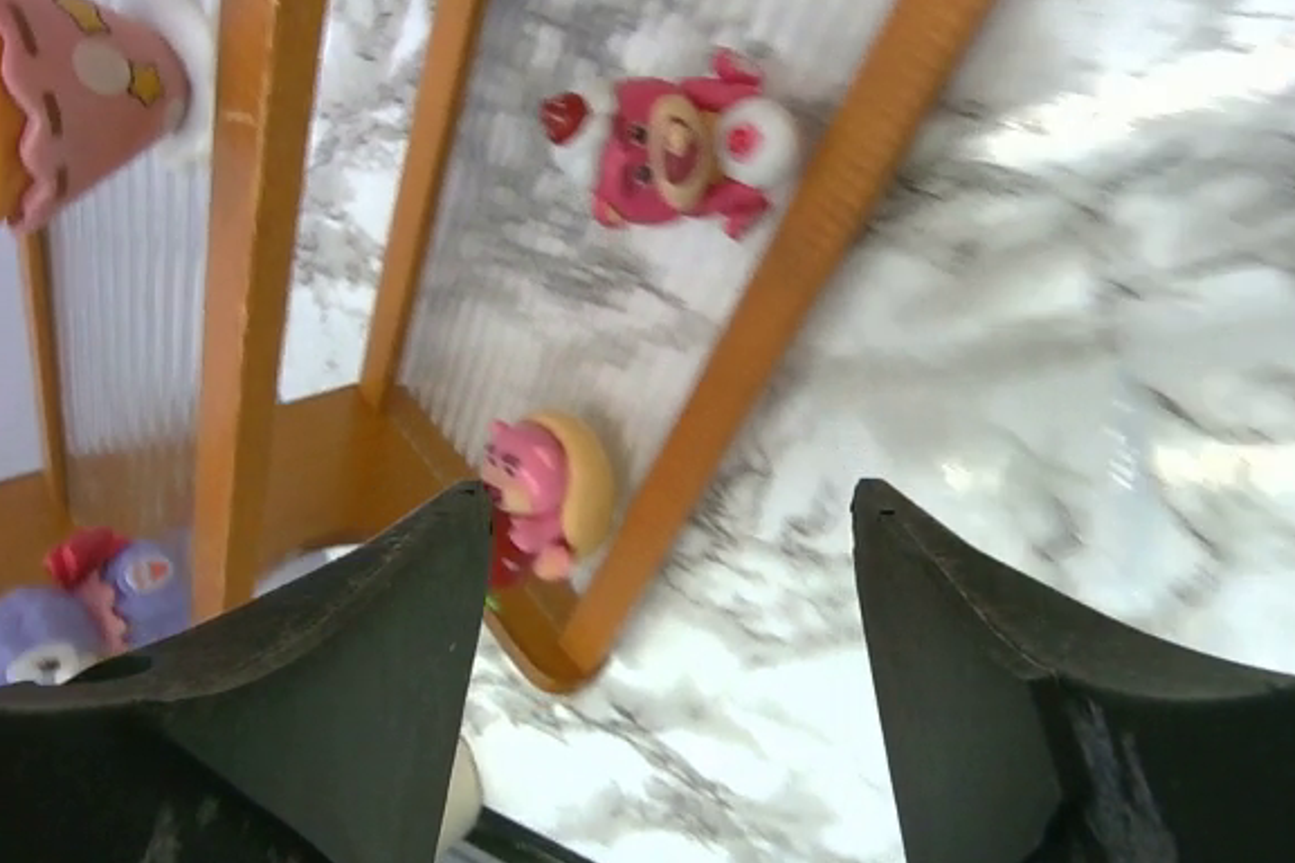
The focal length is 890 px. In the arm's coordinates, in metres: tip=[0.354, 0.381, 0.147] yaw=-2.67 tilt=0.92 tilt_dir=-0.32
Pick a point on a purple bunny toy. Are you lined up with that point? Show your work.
Purple bunny toy: at (122, 596)
Spot straight below the gripper: (1003, 363)
Error right in the picture ≈ -0.176 m
Error up in the picture ≈ -0.064 m
Picture right, in the arm's axes = (cos(yaw), sin(yaw)) = (cos(-2.67), sin(-2.67)) = (-0.891, -0.454)
Picture up, in the arm's axes = (-sin(yaw), cos(yaw)) = (0.454, -0.891)
Move = error right × picture right + error up × picture up = -0.176 × (-0.891, -0.454) + (-0.064) × (0.454, -0.891) = (0.128, 0.137) m
Goal = tip + move = (0.354, 0.381) + (0.128, 0.137) = (0.482, 0.518) m
Length of the move = √(0.128² + 0.137²) = 0.187 m
Lined up (within 0.02 m)? 0.187 ≥ 0.02, so no
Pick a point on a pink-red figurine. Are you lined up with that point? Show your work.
Pink-red figurine: at (662, 151)
Spot straight below the gripper: (1003, 363)
Error right in the picture ≈ -0.059 m
Error up in the picture ≈ 0.057 m
Picture right, in the arm's axes = (cos(yaw), sin(yaw)) = (cos(-2.67), sin(-2.67)) = (-0.891, -0.454)
Picture up, in the arm's axes = (-sin(yaw), cos(yaw)) = (0.454, -0.891)
Move = error right × picture right + error up × picture up = -0.059 × (-0.891, -0.454) + 0.057 × (0.454, -0.891) = (0.078, -0.024) m
Goal = tip + move = (0.354, 0.381) + (0.078, -0.024) = (0.432, 0.357) m
Length of the move = √(0.078² + (-0.024)²) = 0.082 m
Lined up (within 0.02 m)? 0.082 ≥ 0.02, so no
